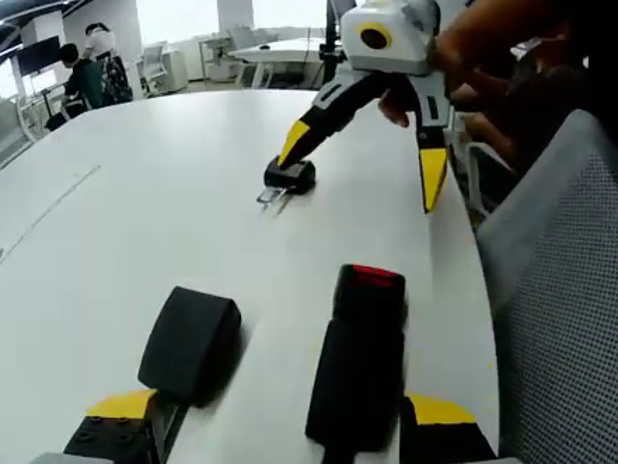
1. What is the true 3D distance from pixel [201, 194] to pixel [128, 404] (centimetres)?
28.3
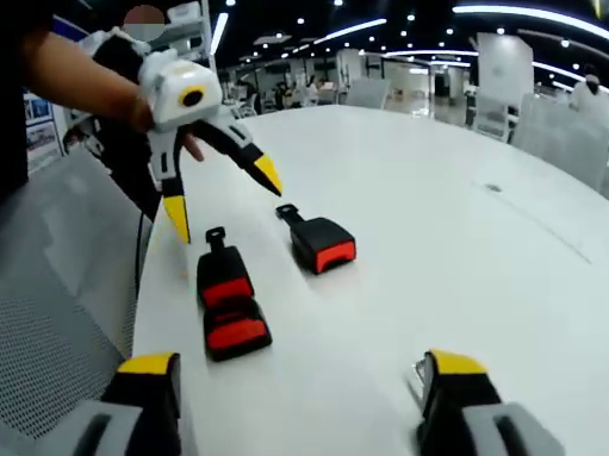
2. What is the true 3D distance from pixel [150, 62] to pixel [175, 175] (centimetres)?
13.1
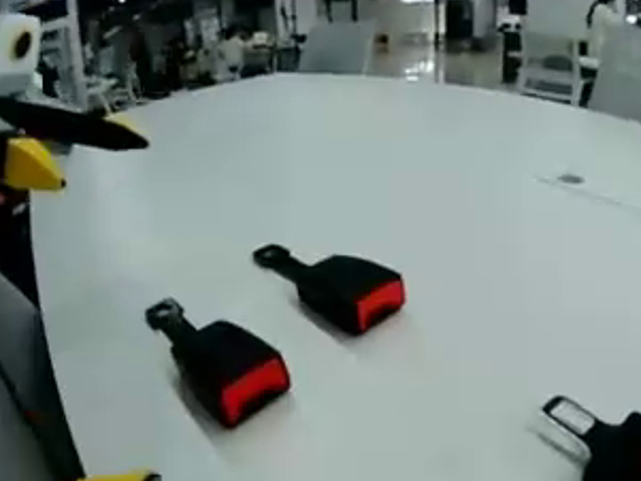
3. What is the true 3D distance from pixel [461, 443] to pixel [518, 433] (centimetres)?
3.3
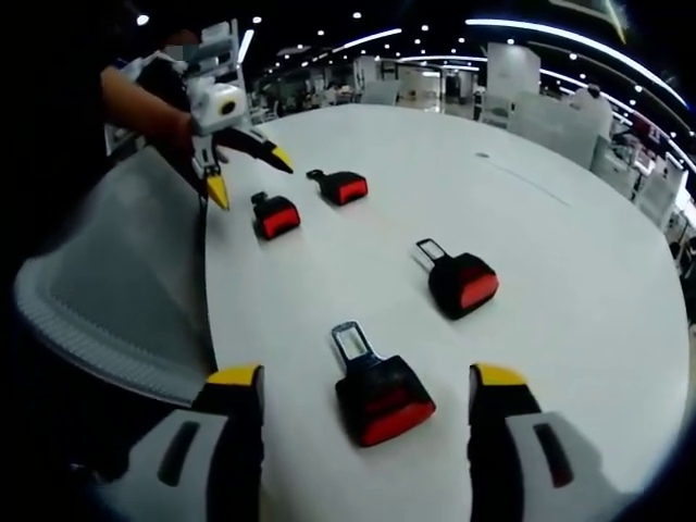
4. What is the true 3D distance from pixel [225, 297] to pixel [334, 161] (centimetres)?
36.4
